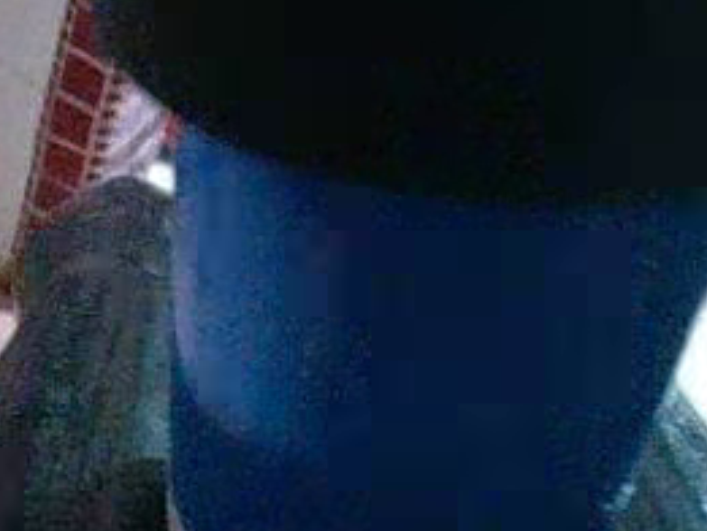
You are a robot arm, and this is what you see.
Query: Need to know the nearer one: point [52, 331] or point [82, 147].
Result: point [52, 331]
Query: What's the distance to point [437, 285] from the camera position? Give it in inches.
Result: 2.1
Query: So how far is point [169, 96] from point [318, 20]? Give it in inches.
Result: 0.4
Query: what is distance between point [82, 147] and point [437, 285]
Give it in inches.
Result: 39.4
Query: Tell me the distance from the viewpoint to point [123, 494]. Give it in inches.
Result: 2.4
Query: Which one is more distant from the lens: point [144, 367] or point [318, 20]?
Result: point [144, 367]
